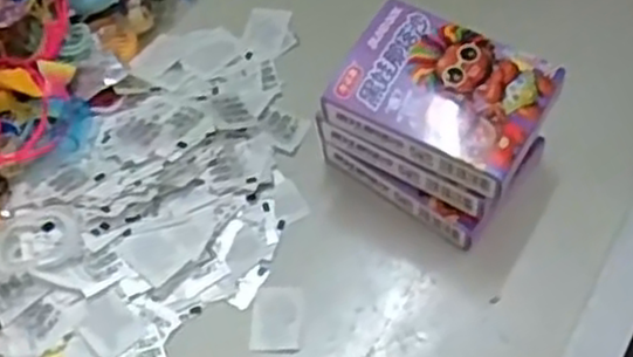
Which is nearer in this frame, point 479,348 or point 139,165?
point 479,348

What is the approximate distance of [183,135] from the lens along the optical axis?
17.46 inches

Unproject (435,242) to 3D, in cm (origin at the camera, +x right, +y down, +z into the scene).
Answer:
(5.9, 3.1, 41.8)

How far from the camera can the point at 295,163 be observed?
452 mm

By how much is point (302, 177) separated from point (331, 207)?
0.078 feet

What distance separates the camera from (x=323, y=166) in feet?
1.478

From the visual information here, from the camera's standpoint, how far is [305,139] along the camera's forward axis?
0.456 m

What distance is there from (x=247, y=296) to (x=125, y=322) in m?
0.057

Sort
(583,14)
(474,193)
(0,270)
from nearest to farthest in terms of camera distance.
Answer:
1. (474,193)
2. (0,270)
3. (583,14)

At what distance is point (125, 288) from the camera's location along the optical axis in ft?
1.352

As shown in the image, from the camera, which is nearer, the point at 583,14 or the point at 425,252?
the point at 425,252

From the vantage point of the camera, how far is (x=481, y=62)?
387 mm

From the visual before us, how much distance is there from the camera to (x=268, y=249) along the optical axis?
42.7cm

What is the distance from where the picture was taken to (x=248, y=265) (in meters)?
0.424

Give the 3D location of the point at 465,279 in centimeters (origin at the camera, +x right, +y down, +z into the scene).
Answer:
(7.2, 4.9, 41.3)

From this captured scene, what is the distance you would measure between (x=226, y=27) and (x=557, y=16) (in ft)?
0.676

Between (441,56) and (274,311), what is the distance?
14.3 cm

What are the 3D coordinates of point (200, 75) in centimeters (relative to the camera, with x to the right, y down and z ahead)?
(-6.3, -5.6, 48.0)

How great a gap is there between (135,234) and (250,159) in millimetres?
69

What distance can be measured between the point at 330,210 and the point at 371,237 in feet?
0.086

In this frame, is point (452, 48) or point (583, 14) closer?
point (452, 48)

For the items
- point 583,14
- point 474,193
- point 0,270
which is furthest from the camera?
point 583,14

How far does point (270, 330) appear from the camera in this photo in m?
0.407
